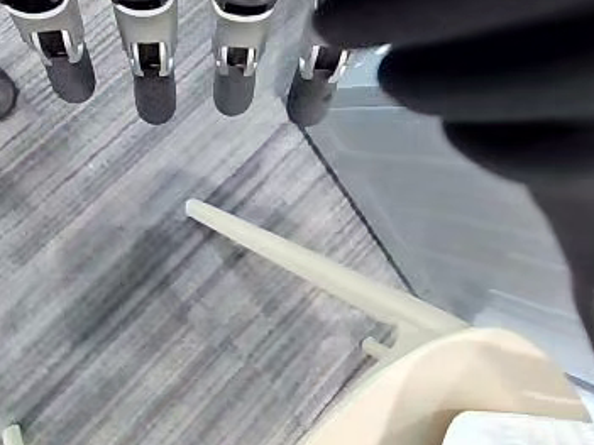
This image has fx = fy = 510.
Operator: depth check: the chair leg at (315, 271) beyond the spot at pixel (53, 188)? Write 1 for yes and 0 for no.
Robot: 0
